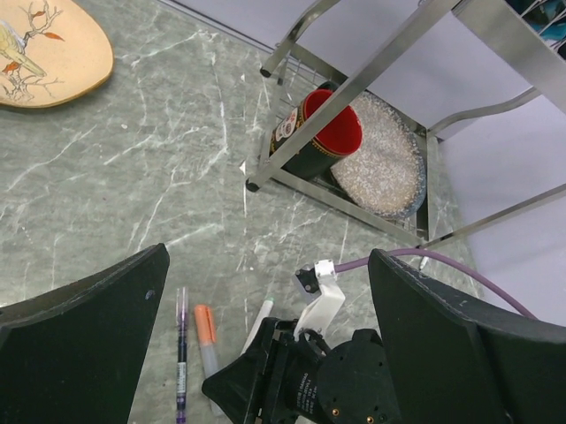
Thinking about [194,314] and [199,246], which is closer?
[194,314]

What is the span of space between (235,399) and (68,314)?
298 mm

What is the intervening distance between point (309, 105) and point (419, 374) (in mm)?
435

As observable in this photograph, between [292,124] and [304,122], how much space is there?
0.194ft

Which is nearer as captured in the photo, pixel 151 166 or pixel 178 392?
pixel 178 392

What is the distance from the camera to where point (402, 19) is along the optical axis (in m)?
0.682

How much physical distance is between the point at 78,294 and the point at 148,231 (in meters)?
0.348

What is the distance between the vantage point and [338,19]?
68.1cm

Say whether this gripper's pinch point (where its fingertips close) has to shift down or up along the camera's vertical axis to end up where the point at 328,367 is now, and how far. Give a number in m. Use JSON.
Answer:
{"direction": "down", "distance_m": 0.086}

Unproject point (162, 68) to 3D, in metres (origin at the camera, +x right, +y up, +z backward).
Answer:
(-0.186, 0.227, -0.535)

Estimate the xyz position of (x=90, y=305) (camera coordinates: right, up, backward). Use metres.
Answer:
(-0.050, -0.024, -0.090)

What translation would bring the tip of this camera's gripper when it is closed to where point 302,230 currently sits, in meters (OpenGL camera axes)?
(0.040, -0.009, -0.406)

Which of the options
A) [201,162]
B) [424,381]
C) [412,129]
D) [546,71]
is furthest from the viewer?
[412,129]

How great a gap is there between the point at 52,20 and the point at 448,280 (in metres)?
0.806

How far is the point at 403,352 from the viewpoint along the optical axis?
0.106 m

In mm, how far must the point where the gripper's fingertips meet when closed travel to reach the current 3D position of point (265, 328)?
194

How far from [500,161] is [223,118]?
699mm

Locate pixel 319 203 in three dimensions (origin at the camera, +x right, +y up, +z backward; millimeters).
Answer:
(66, 18, -601)

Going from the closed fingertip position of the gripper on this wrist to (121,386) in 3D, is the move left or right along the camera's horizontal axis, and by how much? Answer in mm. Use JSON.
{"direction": "left", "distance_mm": 45}

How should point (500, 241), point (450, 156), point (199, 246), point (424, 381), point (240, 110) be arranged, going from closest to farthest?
1. point (424, 381)
2. point (199, 246)
3. point (240, 110)
4. point (500, 241)
5. point (450, 156)

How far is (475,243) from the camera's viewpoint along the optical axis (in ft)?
2.832

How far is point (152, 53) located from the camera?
537 mm

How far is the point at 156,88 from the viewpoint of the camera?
20.21 inches

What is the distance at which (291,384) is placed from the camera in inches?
11.96

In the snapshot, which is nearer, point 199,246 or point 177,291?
point 177,291

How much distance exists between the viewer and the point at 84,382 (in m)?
0.088

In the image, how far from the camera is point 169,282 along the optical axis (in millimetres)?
410
